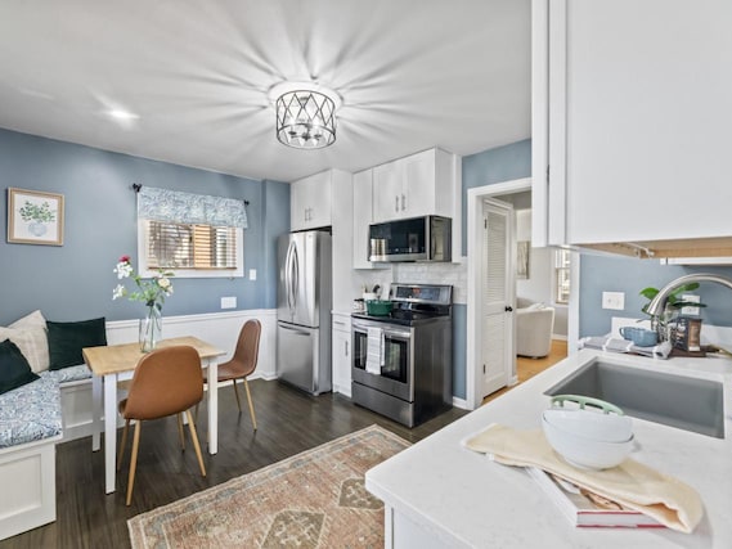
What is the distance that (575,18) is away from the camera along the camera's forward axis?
1.80 ft

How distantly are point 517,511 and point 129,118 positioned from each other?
10.5ft

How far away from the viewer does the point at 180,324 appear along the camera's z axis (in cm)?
364

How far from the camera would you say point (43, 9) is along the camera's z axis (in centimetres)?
148

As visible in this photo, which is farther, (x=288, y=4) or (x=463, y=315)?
(x=463, y=315)

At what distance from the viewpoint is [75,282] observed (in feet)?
9.94

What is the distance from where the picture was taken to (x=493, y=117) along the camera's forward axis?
2.61 m

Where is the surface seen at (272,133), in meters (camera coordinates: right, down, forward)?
(-0.76, -1.14, 2.82)

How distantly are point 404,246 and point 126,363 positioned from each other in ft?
7.91

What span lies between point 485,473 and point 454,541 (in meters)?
0.20

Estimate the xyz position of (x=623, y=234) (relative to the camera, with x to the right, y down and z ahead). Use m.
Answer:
(0.36, -0.06, 0.51)

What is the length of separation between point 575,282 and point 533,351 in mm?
3402

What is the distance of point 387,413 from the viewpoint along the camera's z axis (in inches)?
125

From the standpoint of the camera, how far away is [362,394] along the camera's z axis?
342 centimetres

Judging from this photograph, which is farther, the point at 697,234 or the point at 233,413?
the point at 233,413

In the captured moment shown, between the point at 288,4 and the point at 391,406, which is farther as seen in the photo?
the point at 391,406

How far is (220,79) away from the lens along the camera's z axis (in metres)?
2.02

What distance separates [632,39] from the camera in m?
0.50

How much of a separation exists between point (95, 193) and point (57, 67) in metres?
1.53

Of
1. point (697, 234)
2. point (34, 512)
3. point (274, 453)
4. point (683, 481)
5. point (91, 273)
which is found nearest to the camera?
point (697, 234)

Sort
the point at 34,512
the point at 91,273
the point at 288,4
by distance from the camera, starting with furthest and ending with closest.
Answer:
the point at 91,273, the point at 34,512, the point at 288,4

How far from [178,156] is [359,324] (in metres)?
2.44

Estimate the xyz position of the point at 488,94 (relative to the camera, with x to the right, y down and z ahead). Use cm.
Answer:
(76, -114, 227)
